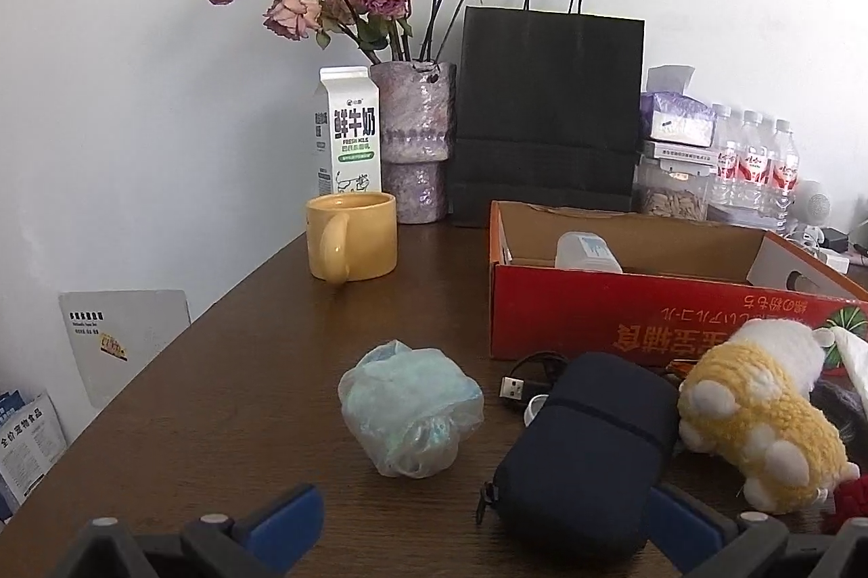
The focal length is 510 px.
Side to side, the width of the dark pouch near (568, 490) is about seven centimetres.
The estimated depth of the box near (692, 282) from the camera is thirty-two centimetres.
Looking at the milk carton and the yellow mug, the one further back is the milk carton.
